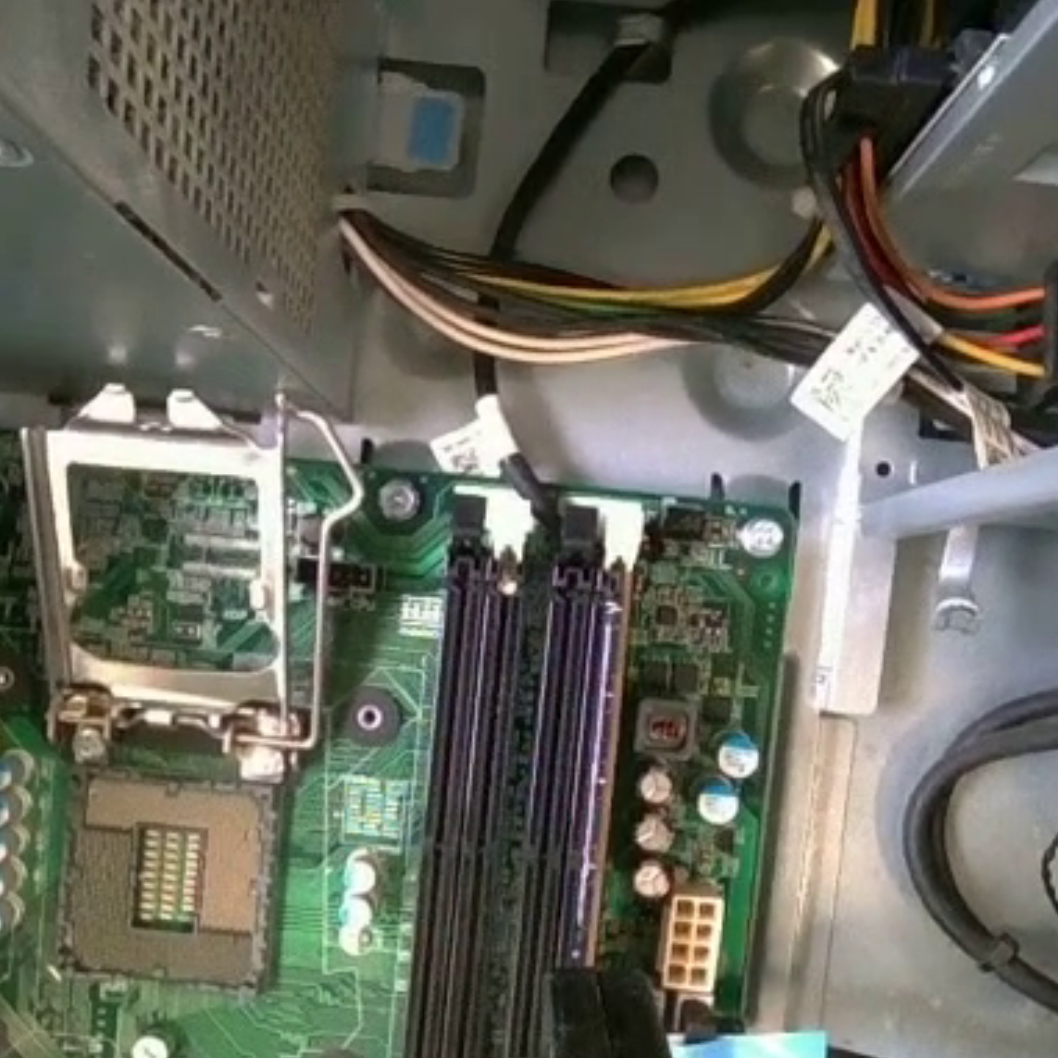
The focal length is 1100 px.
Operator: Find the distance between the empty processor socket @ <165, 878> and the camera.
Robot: about 22.1cm
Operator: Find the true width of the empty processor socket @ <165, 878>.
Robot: about 4.0cm
